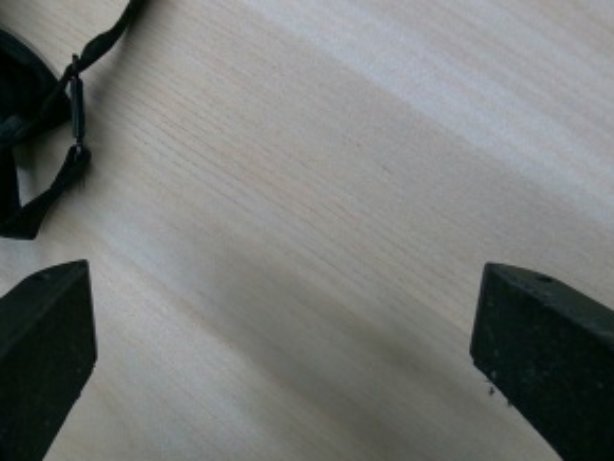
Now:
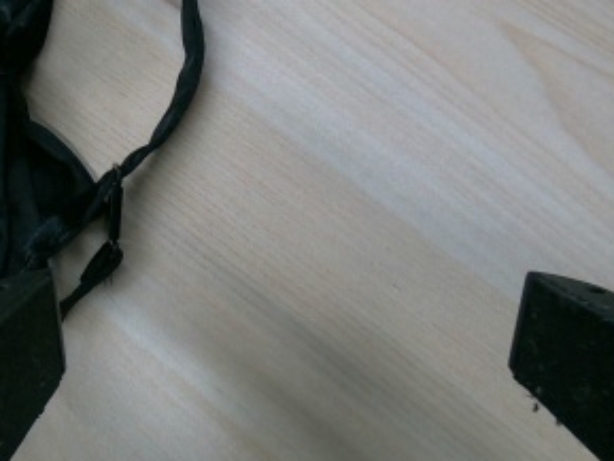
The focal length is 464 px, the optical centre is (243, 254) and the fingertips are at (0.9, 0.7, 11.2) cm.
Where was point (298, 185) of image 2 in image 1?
[274, 67]
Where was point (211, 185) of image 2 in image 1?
[181, 77]
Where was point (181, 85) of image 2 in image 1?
out of view
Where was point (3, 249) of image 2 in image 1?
out of view
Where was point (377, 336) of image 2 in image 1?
[367, 225]
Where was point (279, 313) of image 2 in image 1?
[260, 207]
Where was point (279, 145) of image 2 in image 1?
[251, 26]
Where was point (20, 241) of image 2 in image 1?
out of view
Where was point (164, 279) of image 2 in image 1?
[138, 181]
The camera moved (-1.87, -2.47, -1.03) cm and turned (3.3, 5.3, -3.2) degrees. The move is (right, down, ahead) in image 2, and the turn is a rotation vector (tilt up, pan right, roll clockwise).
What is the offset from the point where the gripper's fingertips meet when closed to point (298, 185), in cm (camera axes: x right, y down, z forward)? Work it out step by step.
Same point in image 1: (274, 67)
Lens distortion: small
Without the rotation = (274, 67) rotated by (-3.3, -5.3, 3.2) degrees = (240, 99)
Disparity in y = 99 - 185 = -86 px
Pixels from centre = 99 - 254 = -155 px
Depth = (focal length × move down - pixels from centre × move ahead) / disparity = (464 × (-2.47) - (-155) × (-1.03)) / (-86) = (-1146.08 - 159.65) / (-86) = -1305.73 / (-86) = 15.2 cm
Right of the camera = (x - centre x) × depth / focal length = (298 - 243) × 15.2 / 464 = 1.8 cm
Down from the camera = (y - centre y) × depth / focal length = (185 - 254) × 15.2 / 464 = -2.3 cm
From the fingertips = (right, down, depth) - fingertips = (1.8, -2.3, 15.2) - (0.9, 0.7, 11.2) = (0.9, -3.0, 4.0) cm
Would closing now pinch that exact spot? no
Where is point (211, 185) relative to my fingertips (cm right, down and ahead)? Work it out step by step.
Same point in image 1: (181, 77)
Lens distortion: small
Without the rotation = (181, 77) rotated by (-3.3, -5.3, 3.2) degrees = (148, 100)
Disparity in y = 100 - 185 = -85 px
Pixels from centre = 100 - 254 = -154 px
Depth = (focal length × move down - pixels from centre × move ahead) / disparity = (464 × (-2.47) - (-154) × (-1.03)) / (-85) = (-1146.08 - 158.62) / (-85) = -1304.7 / (-85) = 15.3 cm
Right of the camera = (x - centre x) × depth / focal length = (211 - 243) × 15.3 / 464 = -1.1 cm
Down from the camera = (y - centre y) × depth / focal length = (185 - 254) × 15.3 / 464 = -2.3 cm
From the fingertips = (right, down, depth) - fingertips = (-1.1, -2.3, 15.3) - (0.9, 0.7, 11.2) = (-2.0, -3.0, 4.1) cm
Would closing now pinch that exact spot? no
